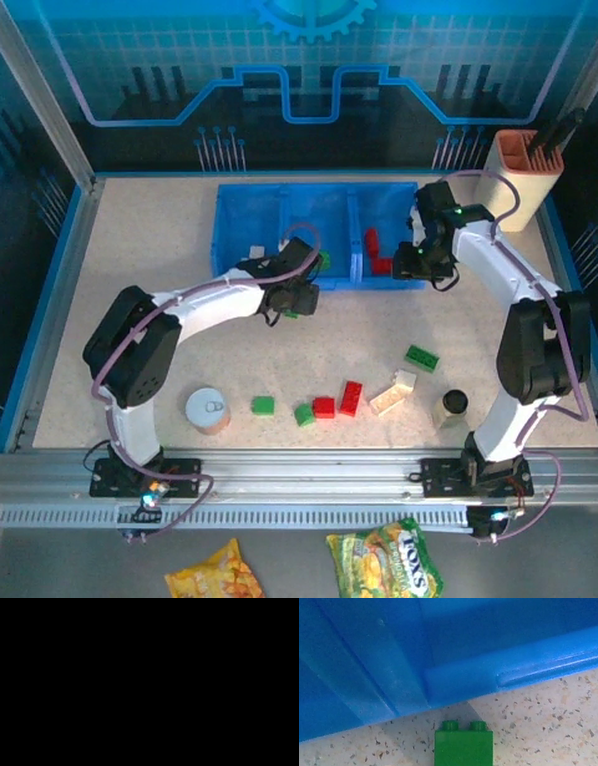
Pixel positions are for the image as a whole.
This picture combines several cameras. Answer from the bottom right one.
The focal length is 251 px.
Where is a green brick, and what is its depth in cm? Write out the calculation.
Position in the image: (462, 763)
Opposite edges: (434, 761), (492, 761)
Apparent span = 492 - 434 = 58 px
True span: about 3.1 cm
Depth = focal length * true span / apparent span = 251 * 3.1 / 58 = 13.4 cm
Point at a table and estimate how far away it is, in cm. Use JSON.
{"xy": [573, 729], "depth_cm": 15.0}
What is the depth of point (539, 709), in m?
0.150
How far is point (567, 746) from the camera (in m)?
0.149
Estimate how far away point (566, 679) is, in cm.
15.2
